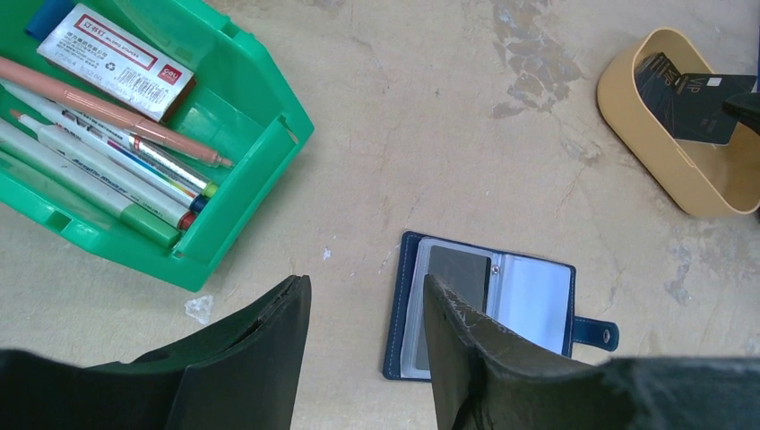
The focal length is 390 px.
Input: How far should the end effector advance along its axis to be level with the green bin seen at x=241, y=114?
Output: 5.5 inches or so.
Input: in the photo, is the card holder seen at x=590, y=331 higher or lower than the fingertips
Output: The card holder seen at x=590, y=331 is lower in the photo.
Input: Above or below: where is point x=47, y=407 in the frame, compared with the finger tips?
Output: In the frame, point x=47, y=407 is below the finger tips.
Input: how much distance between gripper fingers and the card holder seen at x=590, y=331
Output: It's 9.3 inches.
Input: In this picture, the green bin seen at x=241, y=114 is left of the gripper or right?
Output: Left, I think.
